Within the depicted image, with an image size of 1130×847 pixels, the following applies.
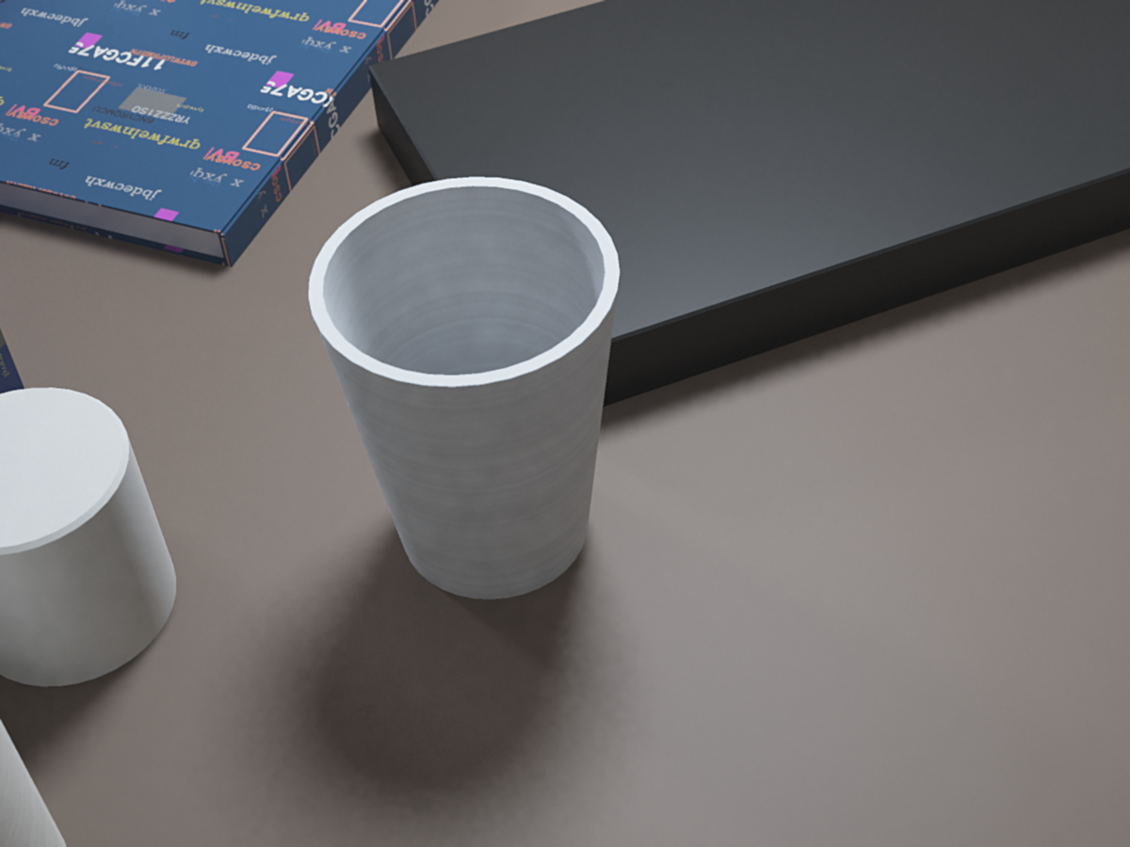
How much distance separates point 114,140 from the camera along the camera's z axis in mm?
520

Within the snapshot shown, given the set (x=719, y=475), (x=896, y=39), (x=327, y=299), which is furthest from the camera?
(x=896, y=39)

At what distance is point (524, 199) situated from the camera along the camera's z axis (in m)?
0.383

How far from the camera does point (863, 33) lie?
520 millimetres

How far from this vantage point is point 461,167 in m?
0.485

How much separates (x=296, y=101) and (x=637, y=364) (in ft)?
0.522

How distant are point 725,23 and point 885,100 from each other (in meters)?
0.061

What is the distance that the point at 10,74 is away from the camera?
0.547 m

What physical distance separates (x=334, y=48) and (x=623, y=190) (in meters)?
0.130

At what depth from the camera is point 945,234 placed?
0.457 m

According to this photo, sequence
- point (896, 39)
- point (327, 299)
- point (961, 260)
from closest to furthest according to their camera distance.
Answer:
point (327, 299) → point (961, 260) → point (896, 39)

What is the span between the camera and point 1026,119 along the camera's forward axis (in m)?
0.487

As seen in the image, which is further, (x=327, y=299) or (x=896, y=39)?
(x=896, y=39)

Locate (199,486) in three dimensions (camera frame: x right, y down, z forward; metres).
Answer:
(-0.095, 0.016, 0.438)

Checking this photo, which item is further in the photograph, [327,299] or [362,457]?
[362,457]

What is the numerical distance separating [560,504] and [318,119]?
19.3 cm

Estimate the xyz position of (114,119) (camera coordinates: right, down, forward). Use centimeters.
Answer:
(-14.1, -9.5, 52.7)

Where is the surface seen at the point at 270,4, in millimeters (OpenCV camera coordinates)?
(-99, -141, 567)

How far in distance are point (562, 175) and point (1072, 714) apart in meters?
0.204

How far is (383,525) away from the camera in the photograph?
426 millimetres

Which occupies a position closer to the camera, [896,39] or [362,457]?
[362,457]

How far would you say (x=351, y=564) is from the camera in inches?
16.44

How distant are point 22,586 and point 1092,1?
1.194ft
